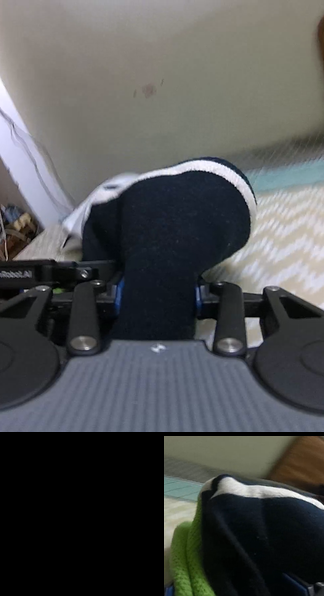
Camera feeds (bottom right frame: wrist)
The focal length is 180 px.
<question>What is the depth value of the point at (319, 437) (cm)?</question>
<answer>44.9 centimetres</answer>
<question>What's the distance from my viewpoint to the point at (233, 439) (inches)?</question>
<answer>16.2 inches</answer>
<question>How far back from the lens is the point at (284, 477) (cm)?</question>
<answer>48.6 centimetres</answer>
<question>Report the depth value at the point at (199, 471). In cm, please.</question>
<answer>40.8 centimetres</answer>
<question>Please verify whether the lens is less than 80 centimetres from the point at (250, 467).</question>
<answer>yep</answer>
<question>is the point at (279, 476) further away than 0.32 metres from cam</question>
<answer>yep</answer>
